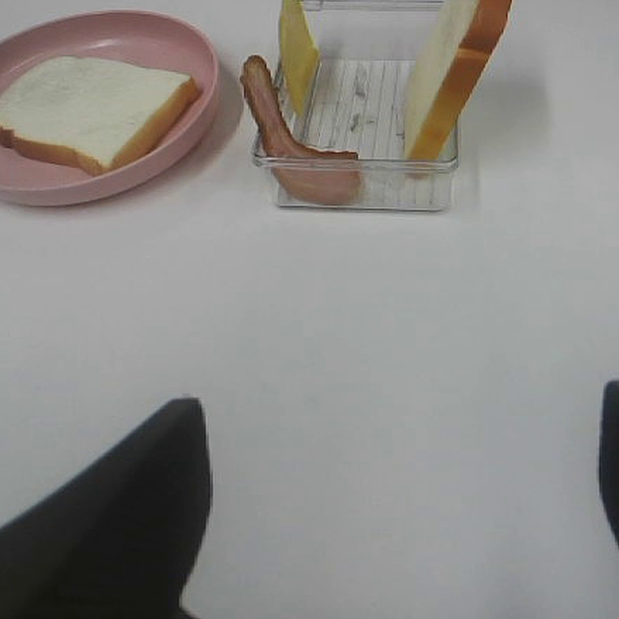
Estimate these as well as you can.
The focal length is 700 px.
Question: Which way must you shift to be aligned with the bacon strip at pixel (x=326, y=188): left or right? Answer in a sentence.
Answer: Aligning the TCP with the bacon strip at pixel (x=326, y=188) requires a shift to the left.

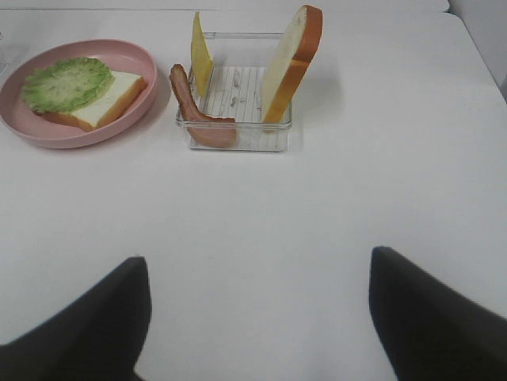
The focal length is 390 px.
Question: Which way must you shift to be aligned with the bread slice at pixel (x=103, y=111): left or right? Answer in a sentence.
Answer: Aligning the TCP with the bread slice at pixel (x=103, y=111) requires a shift to the left.

